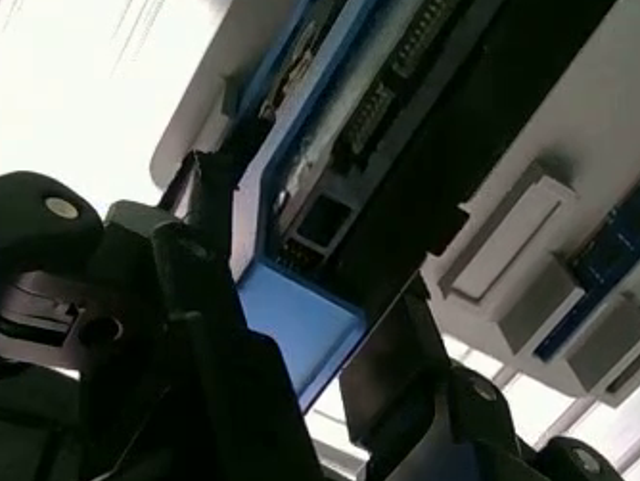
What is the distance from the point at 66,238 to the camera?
0.324 feet

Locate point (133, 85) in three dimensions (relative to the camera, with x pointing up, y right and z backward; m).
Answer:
(0.054, -0.065, -0.265)

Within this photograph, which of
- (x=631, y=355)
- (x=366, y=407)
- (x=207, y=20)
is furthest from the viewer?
(x=631, y=355)

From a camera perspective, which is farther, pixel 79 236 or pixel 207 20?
pixel 207 20

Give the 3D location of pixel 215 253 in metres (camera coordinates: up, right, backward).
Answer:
(-0.002, -0.016, -0.115)

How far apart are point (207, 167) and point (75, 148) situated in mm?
146

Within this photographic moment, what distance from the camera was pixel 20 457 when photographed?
129.6 centimetres

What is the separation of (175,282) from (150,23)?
17.6 cm

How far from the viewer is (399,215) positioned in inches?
4.72

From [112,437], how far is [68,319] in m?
0.017

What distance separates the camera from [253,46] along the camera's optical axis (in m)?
0.258

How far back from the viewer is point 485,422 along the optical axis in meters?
0.114

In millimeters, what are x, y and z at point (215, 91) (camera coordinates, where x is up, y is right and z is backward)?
(51, -36, -263)

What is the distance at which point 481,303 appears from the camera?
0.967 ft

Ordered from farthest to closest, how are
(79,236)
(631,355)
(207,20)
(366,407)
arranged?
(631,355)
(207,20)
(366,407)
(79,236)

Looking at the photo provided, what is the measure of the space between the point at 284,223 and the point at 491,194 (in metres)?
0.177

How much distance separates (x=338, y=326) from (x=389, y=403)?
0.71 inches

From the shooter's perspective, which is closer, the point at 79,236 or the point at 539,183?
the point at 79,236

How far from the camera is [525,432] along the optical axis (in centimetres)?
34.8

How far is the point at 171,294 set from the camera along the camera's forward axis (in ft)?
0.329

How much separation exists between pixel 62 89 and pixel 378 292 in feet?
0.601

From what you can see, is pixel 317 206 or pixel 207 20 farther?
pixel 207 20

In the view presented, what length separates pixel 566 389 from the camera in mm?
329
